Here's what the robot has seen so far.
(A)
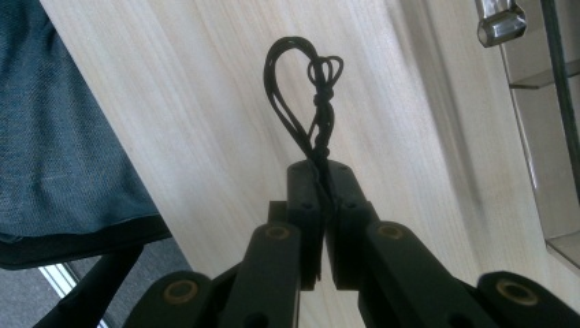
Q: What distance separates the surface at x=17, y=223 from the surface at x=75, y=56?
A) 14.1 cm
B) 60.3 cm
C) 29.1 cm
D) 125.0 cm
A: A)
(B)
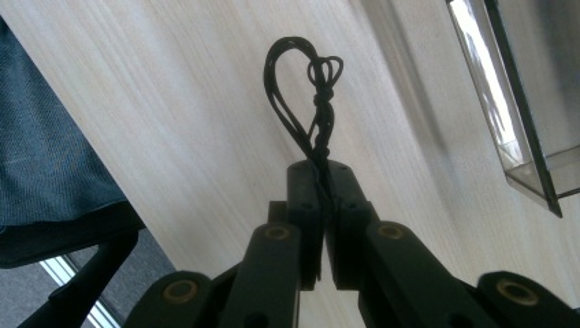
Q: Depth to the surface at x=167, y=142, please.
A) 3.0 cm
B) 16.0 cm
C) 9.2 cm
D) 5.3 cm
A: B)
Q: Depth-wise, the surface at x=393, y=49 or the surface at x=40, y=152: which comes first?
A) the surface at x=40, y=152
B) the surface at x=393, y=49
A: B)
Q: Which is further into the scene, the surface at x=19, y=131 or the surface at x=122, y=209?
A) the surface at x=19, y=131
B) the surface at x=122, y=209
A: B)
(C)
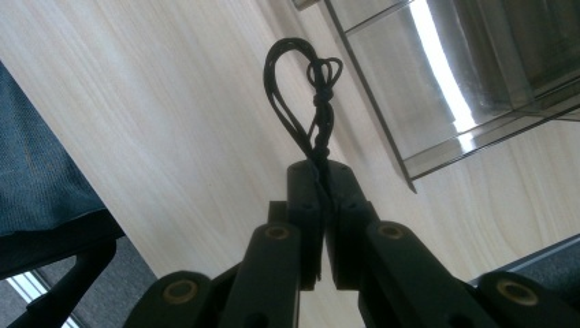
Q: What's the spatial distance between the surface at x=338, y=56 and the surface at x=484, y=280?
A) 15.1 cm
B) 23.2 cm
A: A)
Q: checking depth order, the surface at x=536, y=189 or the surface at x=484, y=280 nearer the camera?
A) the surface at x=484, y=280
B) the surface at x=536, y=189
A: A)
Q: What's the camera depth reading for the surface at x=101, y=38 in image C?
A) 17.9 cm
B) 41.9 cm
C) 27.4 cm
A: A)
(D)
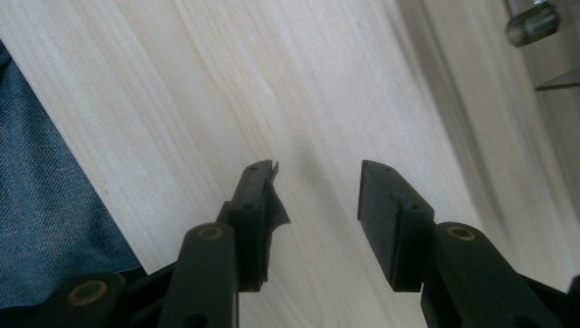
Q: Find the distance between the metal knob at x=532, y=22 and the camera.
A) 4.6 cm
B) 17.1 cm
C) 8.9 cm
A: C)
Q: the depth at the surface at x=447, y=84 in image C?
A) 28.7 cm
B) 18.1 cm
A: B)
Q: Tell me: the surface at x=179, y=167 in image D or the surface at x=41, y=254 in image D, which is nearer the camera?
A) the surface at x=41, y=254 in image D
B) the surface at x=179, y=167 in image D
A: B)
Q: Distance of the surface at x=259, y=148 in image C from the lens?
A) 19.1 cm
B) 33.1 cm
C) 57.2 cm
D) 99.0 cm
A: A)
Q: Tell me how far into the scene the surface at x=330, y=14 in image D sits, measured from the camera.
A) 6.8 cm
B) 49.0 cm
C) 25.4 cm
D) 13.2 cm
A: D)
